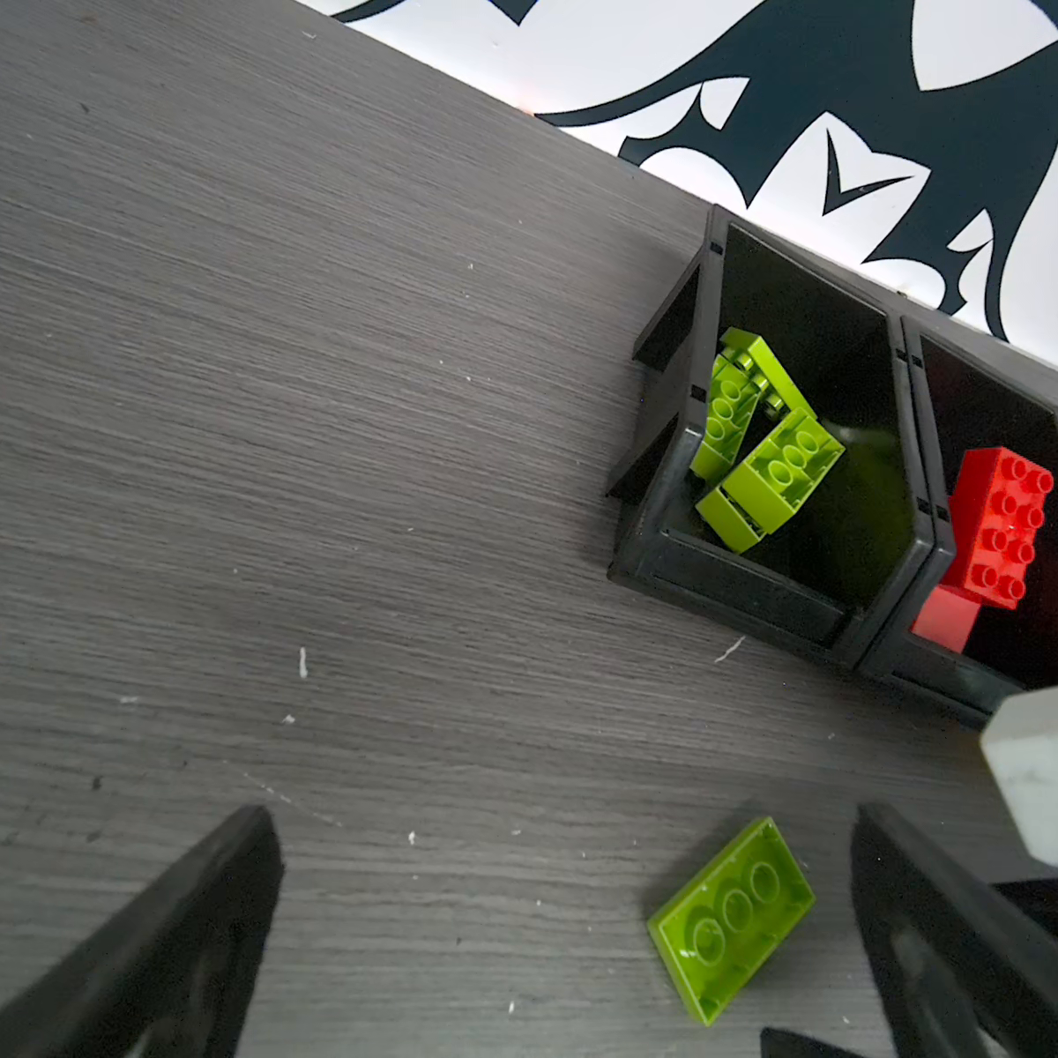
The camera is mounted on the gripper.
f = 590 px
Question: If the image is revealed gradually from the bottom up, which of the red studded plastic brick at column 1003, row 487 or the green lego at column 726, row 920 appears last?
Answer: the red studded plastic brick

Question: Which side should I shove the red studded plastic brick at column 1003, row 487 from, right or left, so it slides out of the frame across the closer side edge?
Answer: left

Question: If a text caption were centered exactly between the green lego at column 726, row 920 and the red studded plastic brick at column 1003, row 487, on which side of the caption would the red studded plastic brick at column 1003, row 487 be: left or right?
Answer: right

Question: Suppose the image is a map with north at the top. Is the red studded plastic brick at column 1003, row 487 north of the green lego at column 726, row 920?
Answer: yes

